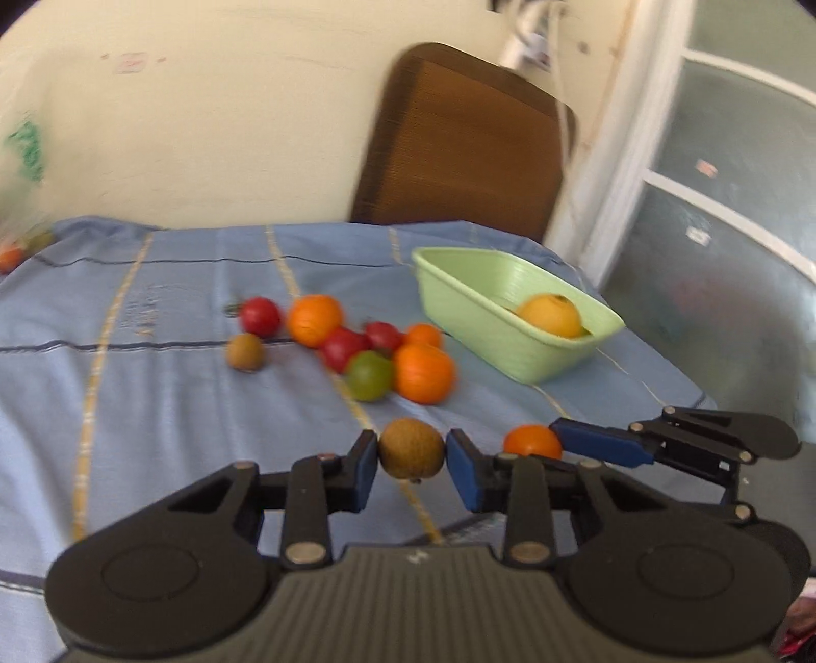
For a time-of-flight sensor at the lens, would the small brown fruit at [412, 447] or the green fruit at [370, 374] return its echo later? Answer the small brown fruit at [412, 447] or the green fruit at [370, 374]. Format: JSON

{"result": "the green fruit"}

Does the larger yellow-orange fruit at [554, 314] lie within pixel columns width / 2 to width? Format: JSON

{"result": "yes"}

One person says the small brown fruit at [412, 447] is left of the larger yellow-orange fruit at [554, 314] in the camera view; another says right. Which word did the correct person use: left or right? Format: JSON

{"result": "left"}

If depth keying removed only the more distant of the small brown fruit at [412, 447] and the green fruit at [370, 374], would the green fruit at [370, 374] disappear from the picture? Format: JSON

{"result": "yes"}

